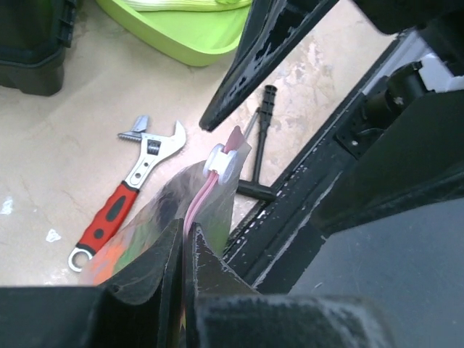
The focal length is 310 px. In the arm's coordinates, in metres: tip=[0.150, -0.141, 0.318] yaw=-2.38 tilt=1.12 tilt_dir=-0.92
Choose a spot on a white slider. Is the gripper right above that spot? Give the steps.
White slider: pixel (221, 160)
Where the gripper would land: (147, 250)
Error right in the image: about 0.009 m
Error up in the image: about 0.024 m
Image right, in the arm's axes = (cos(yaw), sin(yaw)) = (cos(-2.38), sin(-2.38)) = (-0.724, -0.690)
Image up, in the arm's axes = (-sin(yaw), cos(yaw)) = (0.690, -0.724)
Move = error right * image right + error up * image up = 0.009 * (-0.724, -0.690) + 0.024 * (0.690, -0.724) = (0.010, -0.024) m
Target = tip + move = (0.150, -0.141) + (0.010, -0.024) = (0.160, -0.165) m
Distance to move = sqrt(0.010^2 + (-0.024)^2) = 0.026 m
Lined up (within 0.02 m)? 0.026 >= 0.02, so no
